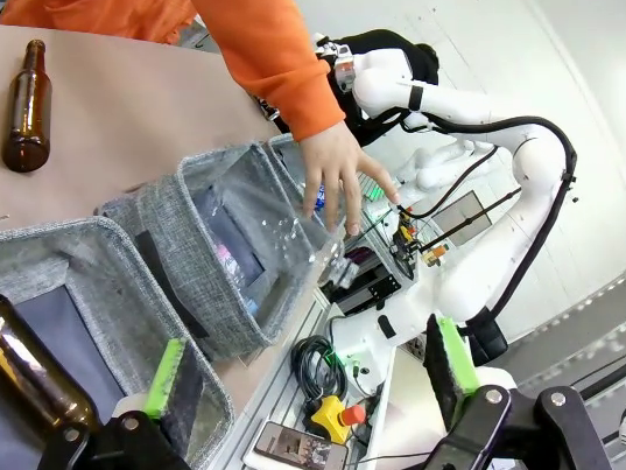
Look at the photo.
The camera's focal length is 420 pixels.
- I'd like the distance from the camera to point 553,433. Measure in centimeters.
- About 8.2 centimeters from the camera.
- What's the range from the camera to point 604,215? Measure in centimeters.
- About 285.0 centimeters.
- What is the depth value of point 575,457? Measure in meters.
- 0.071 meters from the camera.
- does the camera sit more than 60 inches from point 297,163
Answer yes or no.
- No.
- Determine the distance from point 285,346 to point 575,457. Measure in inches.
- It comes to 32.5 inches.
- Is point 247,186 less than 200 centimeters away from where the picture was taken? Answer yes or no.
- Yes.
